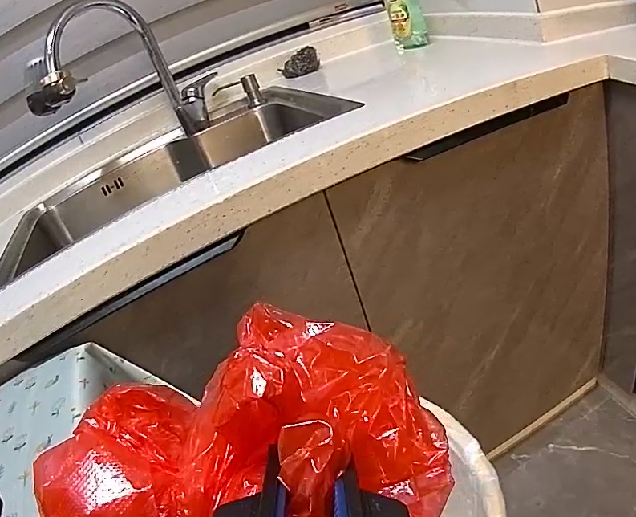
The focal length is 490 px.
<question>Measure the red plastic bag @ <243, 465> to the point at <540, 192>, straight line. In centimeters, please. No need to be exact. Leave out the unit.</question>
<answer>70</answer>
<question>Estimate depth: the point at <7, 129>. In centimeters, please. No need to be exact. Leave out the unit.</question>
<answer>90</answer>
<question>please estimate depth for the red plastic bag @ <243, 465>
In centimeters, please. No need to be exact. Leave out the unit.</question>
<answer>12</answer>
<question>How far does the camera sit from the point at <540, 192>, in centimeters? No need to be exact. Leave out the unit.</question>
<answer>70</answer>
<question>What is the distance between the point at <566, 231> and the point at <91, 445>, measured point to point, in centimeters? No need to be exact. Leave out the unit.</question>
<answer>80</answer>
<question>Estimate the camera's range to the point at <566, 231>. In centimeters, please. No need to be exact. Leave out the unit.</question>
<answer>76</answer>
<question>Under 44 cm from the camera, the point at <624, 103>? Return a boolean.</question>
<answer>false</answer>
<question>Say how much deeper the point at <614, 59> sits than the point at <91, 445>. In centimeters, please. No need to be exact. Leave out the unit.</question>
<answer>48</answer>
